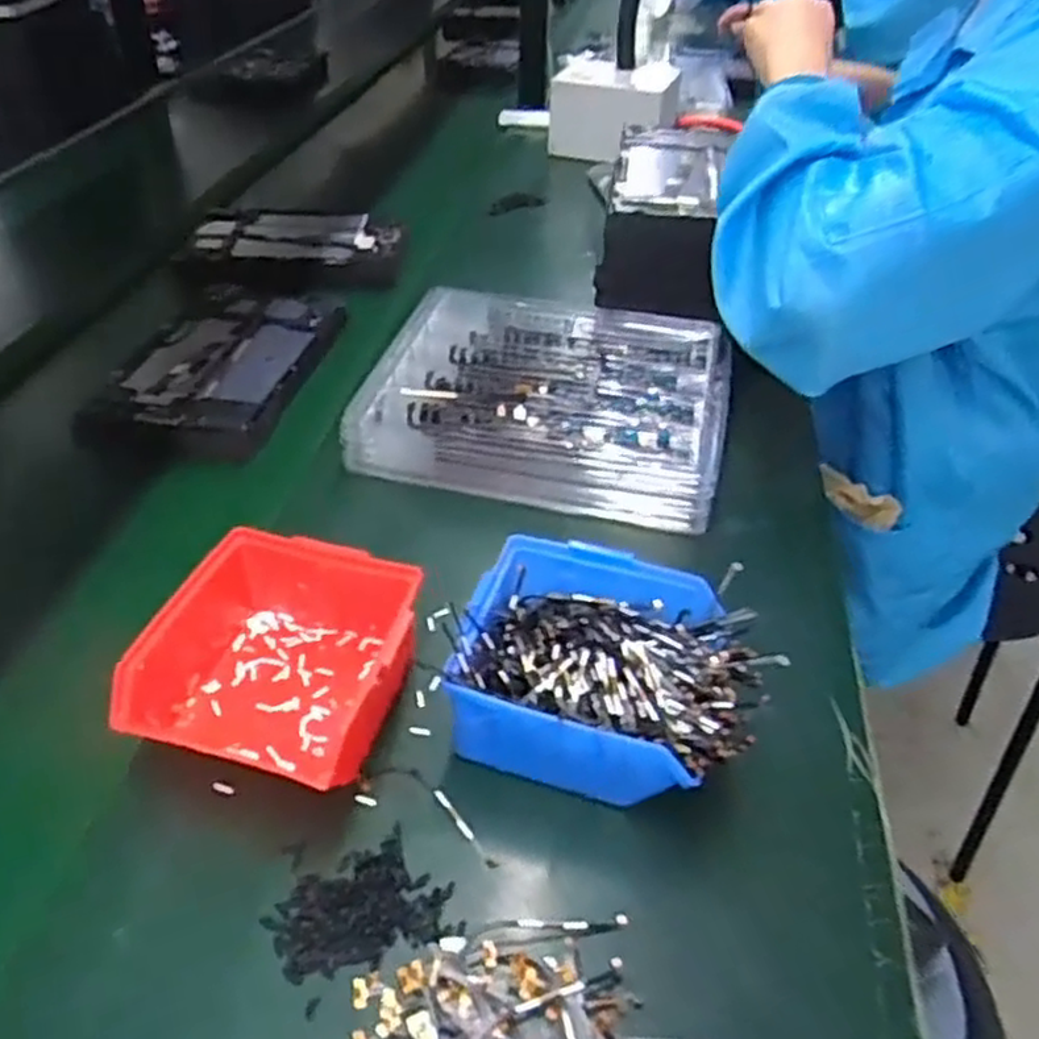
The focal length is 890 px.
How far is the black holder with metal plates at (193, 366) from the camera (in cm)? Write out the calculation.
Opposite edges: (75, 433), (345, 309)
Physical size ≈ 26.2 cm
Apparent size = √((345 − 75)² + (433 − 309)²) = 297 px
Distance from the camera = focal length × physical size ÷ apparent size = 890 × 26.2 ÷ 297 = 78.5 cm
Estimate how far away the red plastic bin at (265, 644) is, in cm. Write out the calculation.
Opposite edges: (148, 622), (399, 695)
Physical size ≈ 14.5 cm
Apparent size = √((399 − 148)² + (695 − 622)²) = 261 px
Distance from the camera = focal length × physical size ÷ apparent size = 890 × 14.5 ÷ 261 = 49.4 cm
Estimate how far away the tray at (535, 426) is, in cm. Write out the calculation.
Opposite edges: (358, 388), (725, 448)
Physical size ≈ 30.5 cm
Apparent size = √((725 − 358)² + (448 − 388)²) = 372 px
Distance from the camera = focal length × physical size ÷ apparent size = 890 × 30.5 ÷ 372 = 73.0 cm
